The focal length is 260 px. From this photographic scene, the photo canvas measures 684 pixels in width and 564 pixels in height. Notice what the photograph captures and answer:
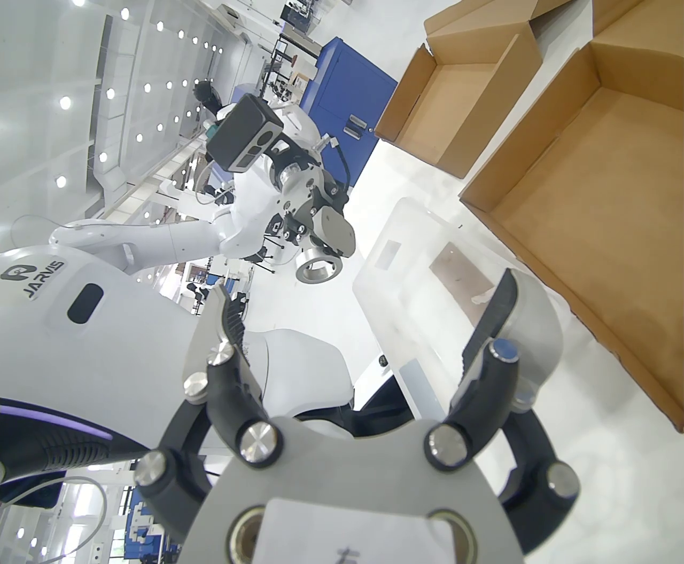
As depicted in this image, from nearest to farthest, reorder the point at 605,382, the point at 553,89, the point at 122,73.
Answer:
the point at 605,382 < the point at 553,89 < the point at 122,73

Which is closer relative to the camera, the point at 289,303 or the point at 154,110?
the point at 289,303

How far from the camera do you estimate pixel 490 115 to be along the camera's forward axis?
0.393 meters

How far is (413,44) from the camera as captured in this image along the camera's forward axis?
7.366 feet

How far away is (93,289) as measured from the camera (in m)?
0.314

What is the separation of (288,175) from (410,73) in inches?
20.52

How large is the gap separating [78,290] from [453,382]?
20.40 inches

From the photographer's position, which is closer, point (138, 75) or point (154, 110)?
point (138, 75)

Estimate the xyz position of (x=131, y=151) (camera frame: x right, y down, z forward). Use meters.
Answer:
(-4.368, -2.332, 4.684)

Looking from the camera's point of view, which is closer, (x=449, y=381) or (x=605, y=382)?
(x=605, y=382)

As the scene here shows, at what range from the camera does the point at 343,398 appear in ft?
1.694

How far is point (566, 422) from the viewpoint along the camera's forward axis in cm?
24.7

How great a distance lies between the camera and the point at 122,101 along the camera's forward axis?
3.985 m

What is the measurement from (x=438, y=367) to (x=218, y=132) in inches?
16.05

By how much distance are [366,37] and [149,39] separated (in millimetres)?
3786

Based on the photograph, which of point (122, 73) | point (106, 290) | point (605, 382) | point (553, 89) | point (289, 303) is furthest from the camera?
point (122, 73)

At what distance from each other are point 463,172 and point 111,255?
620 millimetres

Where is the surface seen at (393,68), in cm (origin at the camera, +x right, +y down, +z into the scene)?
(40.2, -196.9, 242.8)

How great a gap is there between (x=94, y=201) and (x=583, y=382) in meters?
6.432

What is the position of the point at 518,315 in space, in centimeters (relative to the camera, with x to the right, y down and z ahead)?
(5.2, 1.4, 7.9)

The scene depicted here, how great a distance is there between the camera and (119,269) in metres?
0.383

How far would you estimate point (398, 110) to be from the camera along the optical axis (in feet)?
2.114

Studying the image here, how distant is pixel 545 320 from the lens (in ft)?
0.254
